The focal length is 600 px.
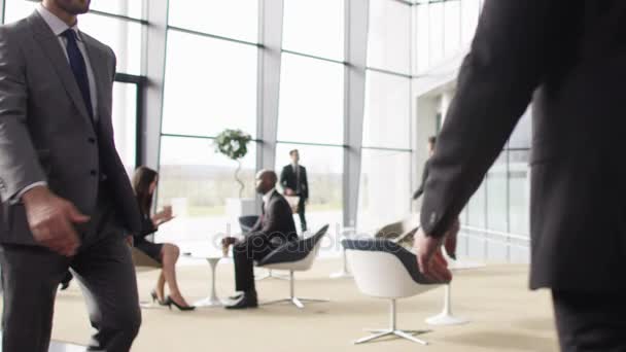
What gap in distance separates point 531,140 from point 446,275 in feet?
1.16

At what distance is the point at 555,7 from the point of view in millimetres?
949

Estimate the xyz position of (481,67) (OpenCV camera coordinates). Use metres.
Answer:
(0.28, -0.18, 0.99)

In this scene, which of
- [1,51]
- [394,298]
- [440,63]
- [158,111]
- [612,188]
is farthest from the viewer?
[440,63]

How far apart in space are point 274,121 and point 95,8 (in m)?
3.21

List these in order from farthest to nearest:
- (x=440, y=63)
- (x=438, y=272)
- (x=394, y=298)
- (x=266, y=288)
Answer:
(x=440, y=63), (x=266, y=288), (x=394, y=298), (x=438, y=272)

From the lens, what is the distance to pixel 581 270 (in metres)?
0.94

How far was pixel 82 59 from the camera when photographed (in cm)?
186

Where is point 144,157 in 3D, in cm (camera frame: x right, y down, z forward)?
(-243, -26, 868)

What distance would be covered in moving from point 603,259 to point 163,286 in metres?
5.36

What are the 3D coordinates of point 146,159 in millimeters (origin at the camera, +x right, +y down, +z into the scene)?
(-2397, -245, 8656)

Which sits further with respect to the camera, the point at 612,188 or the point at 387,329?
the point at 387,329

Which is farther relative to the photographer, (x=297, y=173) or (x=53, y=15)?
(x=297, y=173)

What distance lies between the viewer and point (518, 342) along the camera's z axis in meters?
4.41

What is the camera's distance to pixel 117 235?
187cm

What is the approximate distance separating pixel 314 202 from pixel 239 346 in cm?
627

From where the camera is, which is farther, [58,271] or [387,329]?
[387,329]

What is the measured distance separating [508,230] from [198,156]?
22.2ft

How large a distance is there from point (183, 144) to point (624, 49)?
8.17 meters

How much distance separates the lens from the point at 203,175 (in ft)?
30.4

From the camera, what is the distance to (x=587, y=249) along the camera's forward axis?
36.9 inches

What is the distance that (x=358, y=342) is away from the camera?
4.38m

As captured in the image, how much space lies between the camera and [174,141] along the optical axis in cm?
863
